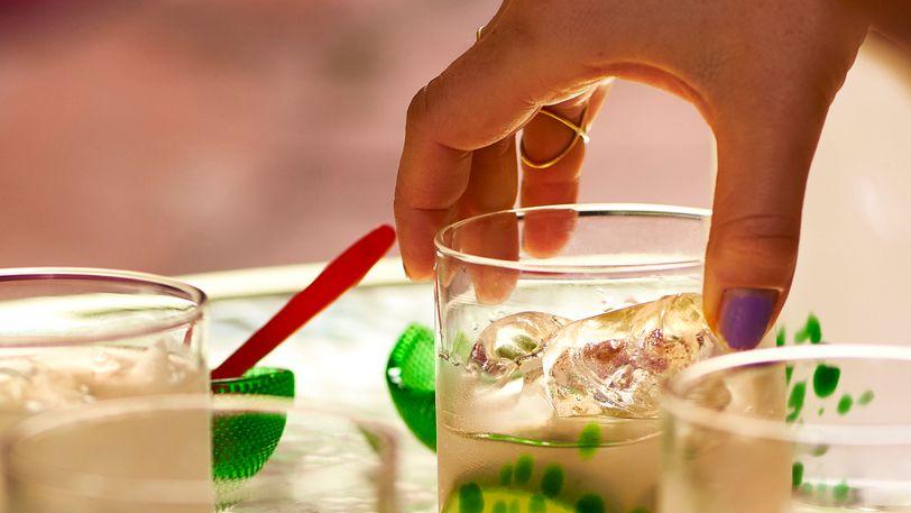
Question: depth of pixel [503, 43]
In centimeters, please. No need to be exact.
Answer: Measured from the camera, pixel [503, 43] is 83 centimeters away.

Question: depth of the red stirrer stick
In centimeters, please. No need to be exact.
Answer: Measured from the camera, the red stirrer stick is 88 centimeters away.

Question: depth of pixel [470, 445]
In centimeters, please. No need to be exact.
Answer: Measured from the camera, pixel [470, 445] is 80 centimeters away.

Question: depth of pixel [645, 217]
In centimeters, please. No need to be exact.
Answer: Measured from the camera, pixel [645, 217] is 85 centimeters away.

